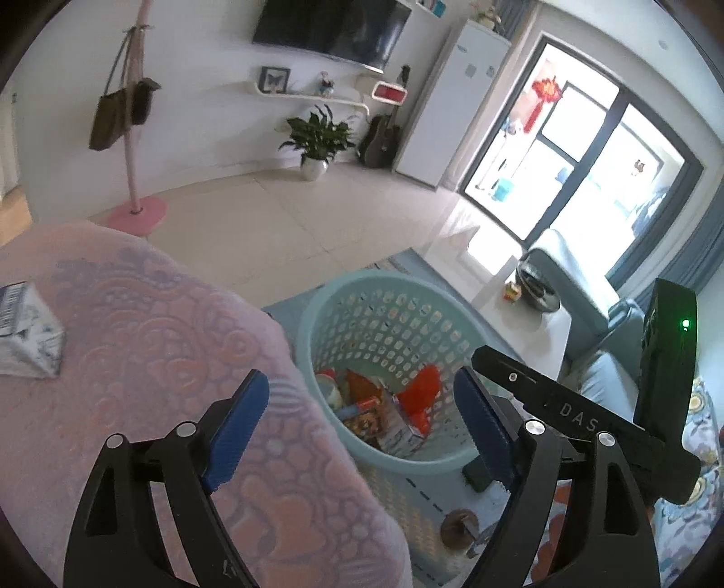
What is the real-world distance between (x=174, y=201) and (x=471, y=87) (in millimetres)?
2371

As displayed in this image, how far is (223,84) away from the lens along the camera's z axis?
102.8 cm

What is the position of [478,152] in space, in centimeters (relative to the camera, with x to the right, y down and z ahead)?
(121.5, -153.3, 241.4)

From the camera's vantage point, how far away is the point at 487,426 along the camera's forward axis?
0.077 m

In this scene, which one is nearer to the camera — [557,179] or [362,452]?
[362,452]

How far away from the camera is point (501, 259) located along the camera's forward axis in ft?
3.810

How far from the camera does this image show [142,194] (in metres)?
1.141

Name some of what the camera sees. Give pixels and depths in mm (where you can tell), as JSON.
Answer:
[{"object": "brown scrap", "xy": [459, 527]}, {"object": "orange-red wrapper", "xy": [426, 389], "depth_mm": 421}, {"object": "light blue perforated basket", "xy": [398, 317], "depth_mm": 425}, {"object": "crumpled white carton", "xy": [27, 335]}, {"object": "pink blanket", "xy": [159, 339], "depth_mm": 131}]

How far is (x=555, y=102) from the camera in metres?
2.317

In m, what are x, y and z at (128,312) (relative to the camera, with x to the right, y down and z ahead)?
(-0.148, 0.008, 0.130)

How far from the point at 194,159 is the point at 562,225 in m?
3.290

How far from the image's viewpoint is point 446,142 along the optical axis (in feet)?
6.971

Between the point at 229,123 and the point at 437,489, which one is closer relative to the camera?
the point at 437,489

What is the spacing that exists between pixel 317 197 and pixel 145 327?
1687 mm

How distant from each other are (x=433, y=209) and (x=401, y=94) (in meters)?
1.023

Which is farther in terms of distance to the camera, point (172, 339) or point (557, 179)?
point (557, 179)

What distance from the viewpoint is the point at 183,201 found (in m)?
1.250

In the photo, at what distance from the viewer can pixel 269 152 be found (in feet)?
5.308
